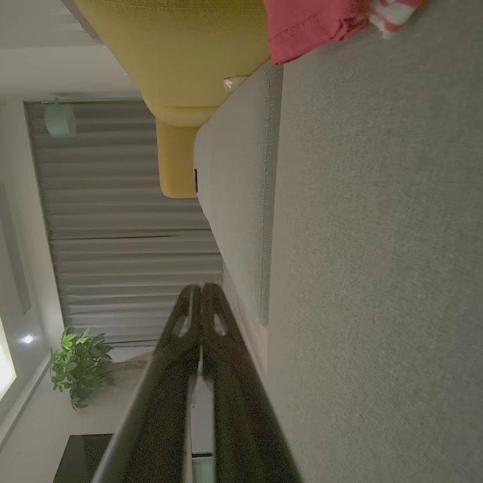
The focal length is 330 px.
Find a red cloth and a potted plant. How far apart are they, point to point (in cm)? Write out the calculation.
Red cloth: pixel (306, 22), depth ≈ 20.0 cm
Potted plant: pixel (80, 357), depth ≈ 352.3 cm
Offset in the image plane ≈ 173.7 cm
Depth offset = 352.3 − 20.0 = 332.3 cm
Total distance = √(offset in the image plane² + depth offset²) = √(173.7² + 332.3²) = 375.0 cm
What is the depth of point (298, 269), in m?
0.30
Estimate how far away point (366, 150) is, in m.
0.19
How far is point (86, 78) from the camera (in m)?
2.40
